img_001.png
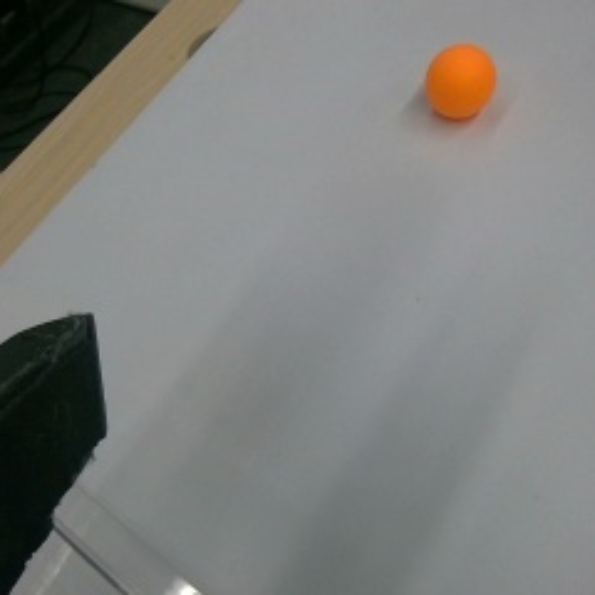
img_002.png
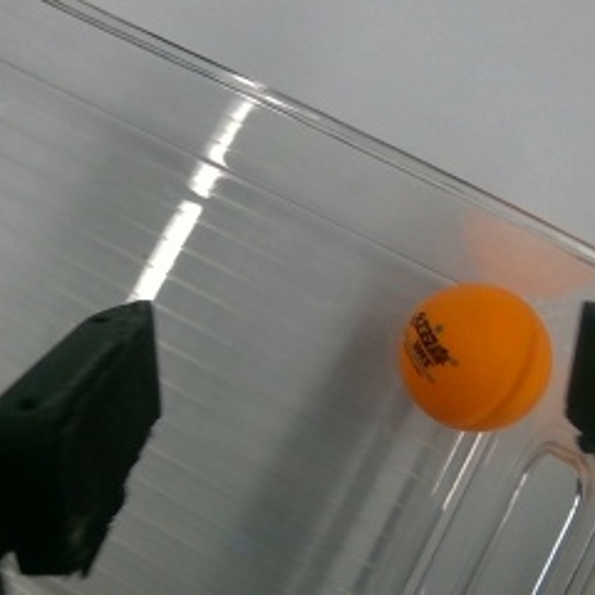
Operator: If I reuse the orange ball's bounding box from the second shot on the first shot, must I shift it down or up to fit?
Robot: up
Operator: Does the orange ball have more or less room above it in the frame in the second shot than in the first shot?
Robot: more
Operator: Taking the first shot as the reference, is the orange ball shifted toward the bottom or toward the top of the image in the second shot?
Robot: toward the bottom
